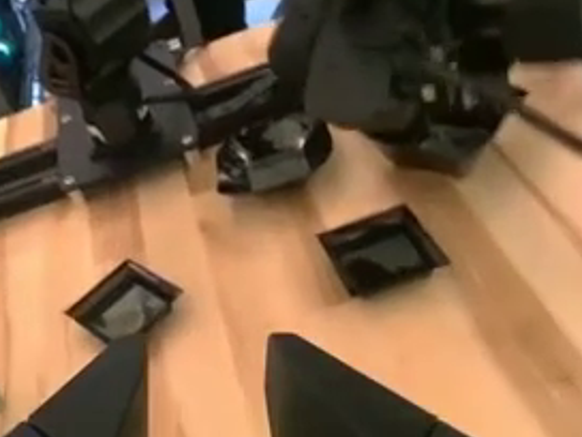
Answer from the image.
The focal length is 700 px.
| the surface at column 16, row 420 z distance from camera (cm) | 42.1 |
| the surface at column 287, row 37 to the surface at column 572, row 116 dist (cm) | 22.6 |
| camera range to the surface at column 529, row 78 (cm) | 59.1 |
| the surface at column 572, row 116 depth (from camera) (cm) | 54.3 |
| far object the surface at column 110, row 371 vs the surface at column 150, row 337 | surface at column 150, row 337 |
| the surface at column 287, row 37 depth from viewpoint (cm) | 44.1 |
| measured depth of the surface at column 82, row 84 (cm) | 53.2 |
